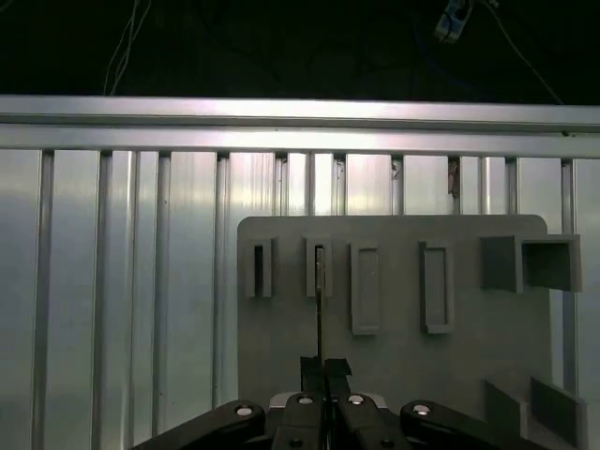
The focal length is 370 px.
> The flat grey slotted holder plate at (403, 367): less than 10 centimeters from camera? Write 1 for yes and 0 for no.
0
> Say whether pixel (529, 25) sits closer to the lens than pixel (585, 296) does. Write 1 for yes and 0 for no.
0
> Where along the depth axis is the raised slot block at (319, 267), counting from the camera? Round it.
23 centimeters from the camera.
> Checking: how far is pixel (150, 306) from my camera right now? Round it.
Approximately 25 centimeters.
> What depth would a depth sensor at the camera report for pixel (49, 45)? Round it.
I'd say 110 centimeters.
